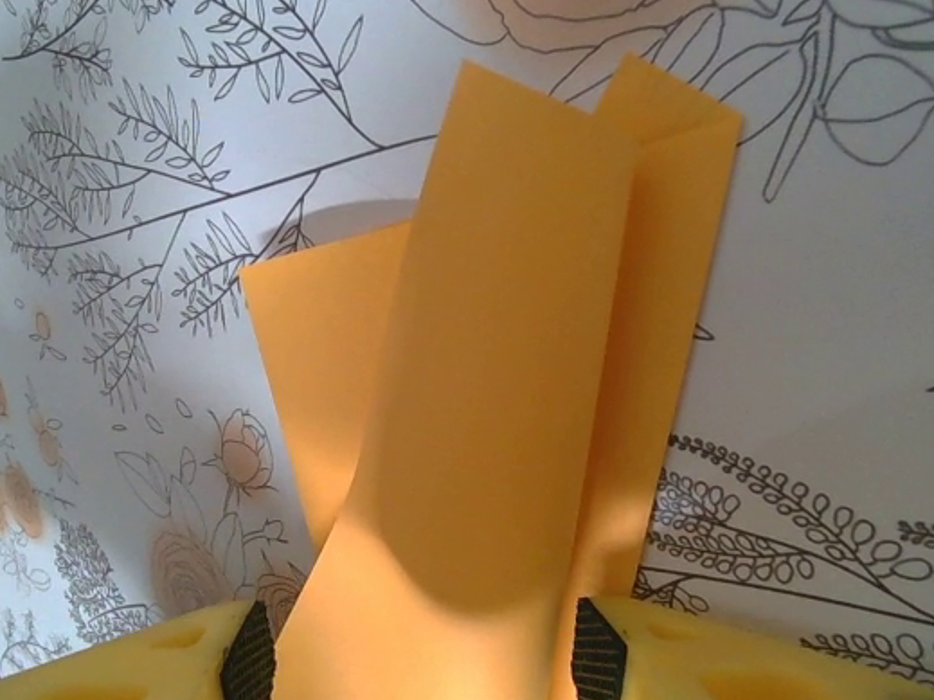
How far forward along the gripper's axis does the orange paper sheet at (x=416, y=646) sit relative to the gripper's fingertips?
Roughly 0.8 cm.
